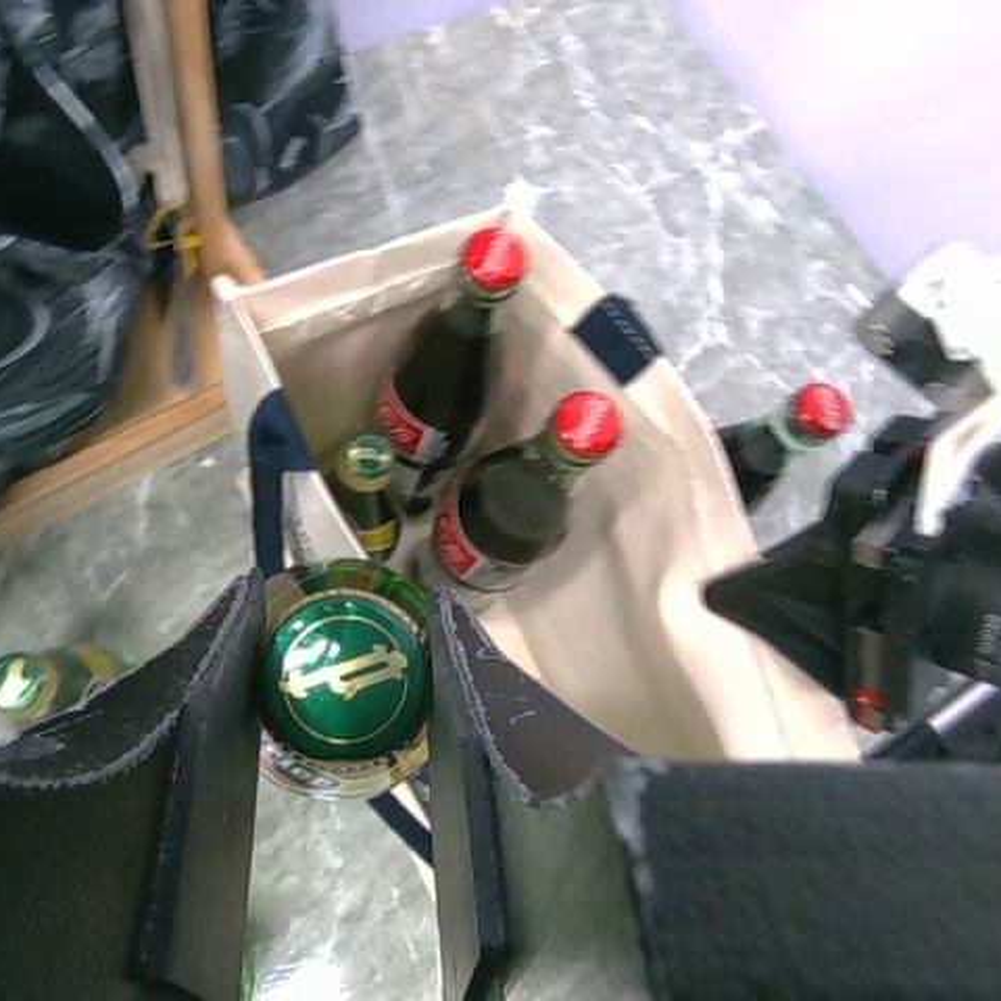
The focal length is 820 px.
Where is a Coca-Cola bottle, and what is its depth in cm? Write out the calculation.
Location: (434, 397)
Endpoints: (409, 345), (491, 391)
Apparent span = √((491 − 409)² + (391 − 345)²) = 94 px
Physical span ≈ 4.7 cm
Distance from the camera = focal length × physical span ÷ apparent span = 820 × 4.7 ÷ 94 = 41.0 cm
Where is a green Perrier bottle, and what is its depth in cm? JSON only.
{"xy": [345, 672], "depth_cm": 10.0}
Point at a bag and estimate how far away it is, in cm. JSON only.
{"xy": [609, 624], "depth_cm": 47.5}
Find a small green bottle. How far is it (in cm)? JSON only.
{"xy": [30, 687], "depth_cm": 34.9}
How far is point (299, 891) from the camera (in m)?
0.062
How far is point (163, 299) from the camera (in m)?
0.580
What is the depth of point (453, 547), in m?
0.429
